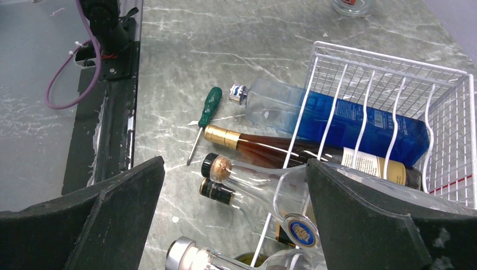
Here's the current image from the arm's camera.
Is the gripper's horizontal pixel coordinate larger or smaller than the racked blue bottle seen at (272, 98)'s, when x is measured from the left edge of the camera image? smaller
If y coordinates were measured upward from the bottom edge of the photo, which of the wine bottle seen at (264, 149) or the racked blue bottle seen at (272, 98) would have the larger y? the racked blue bottle
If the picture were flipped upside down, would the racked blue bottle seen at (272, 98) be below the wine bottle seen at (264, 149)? yes
